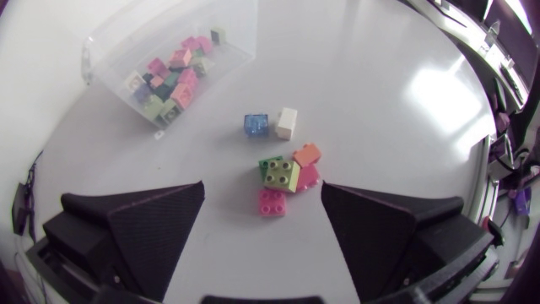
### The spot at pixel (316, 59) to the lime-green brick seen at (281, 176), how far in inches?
Approximately 10.1 inches.

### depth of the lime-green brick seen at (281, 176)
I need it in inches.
Approximately 8.0 inches.

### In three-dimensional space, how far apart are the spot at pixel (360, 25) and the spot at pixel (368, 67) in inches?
Approximately 7.2 inches.

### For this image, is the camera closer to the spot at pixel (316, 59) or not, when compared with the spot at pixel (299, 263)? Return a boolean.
False

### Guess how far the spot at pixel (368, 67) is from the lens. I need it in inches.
Approximately 12.9 inches.

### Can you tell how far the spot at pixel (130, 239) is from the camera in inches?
Approximately 1.7 inches.

